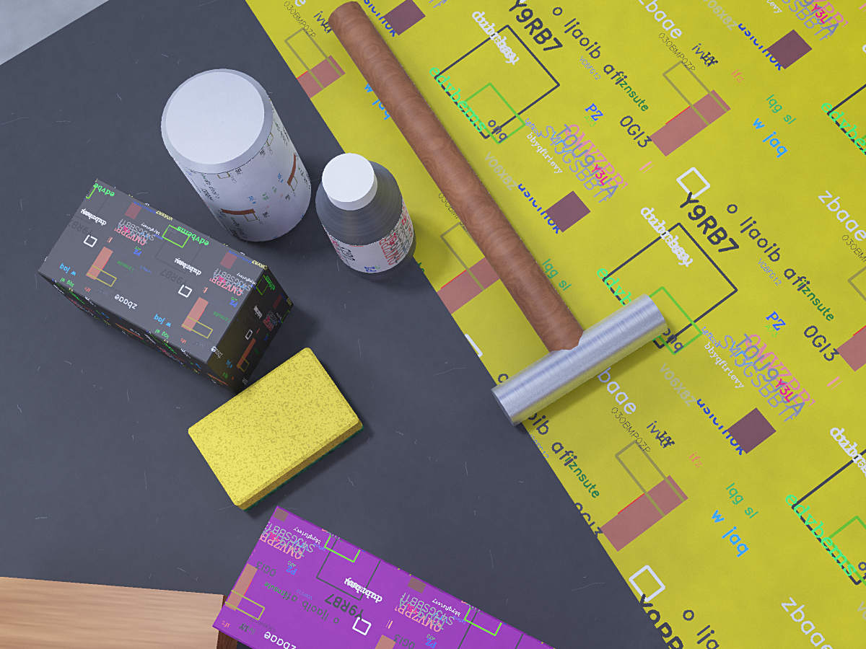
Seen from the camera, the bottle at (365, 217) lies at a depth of 85.0 cm.
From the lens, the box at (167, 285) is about 86.4 cm away.
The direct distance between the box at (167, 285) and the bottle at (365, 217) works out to 12.4 cm.
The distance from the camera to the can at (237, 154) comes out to 83.4 cm.
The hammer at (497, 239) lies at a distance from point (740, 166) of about 16.3 cm.
